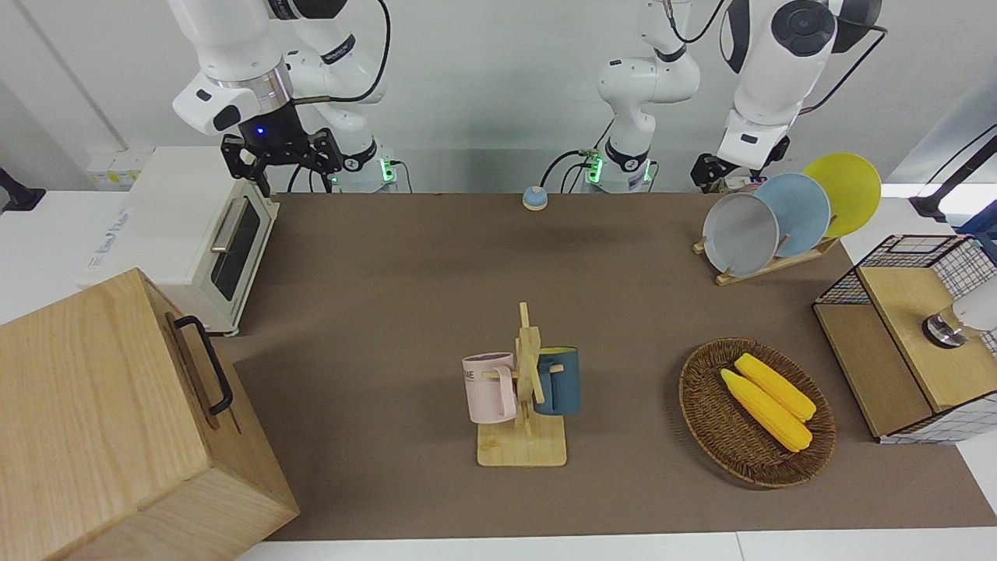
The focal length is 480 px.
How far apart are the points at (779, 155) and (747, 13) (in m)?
0.279
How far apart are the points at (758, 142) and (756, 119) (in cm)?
3.2
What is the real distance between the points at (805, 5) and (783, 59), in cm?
6.3
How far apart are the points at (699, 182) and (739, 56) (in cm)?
22.7
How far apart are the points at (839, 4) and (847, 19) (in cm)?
2.3
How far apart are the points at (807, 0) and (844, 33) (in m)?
0.102
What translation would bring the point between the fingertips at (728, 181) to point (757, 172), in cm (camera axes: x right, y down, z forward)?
4.0, -1.0, -2.4
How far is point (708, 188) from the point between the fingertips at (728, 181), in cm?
5.4
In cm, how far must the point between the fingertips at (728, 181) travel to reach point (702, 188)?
6.1
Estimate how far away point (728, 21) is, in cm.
65.5
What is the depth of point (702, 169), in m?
0.796
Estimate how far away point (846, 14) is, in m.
0.601
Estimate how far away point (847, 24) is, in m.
0.607
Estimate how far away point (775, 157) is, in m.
0.813
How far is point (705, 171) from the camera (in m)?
0.790
